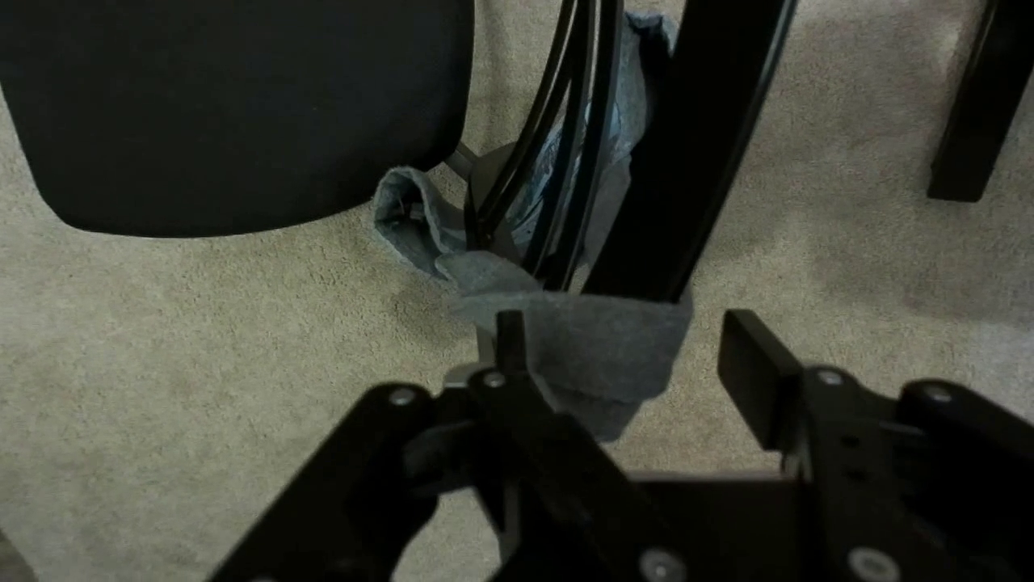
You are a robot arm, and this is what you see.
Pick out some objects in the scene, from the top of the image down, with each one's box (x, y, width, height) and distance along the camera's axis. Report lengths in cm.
- black table leg: [927, 0, 107, 202]; 85.0 cm
- black chair: [0, 0, 793, 301]; 53.9 cm
- black table leg: [582, 0, 214, 302]; 14.9 cm

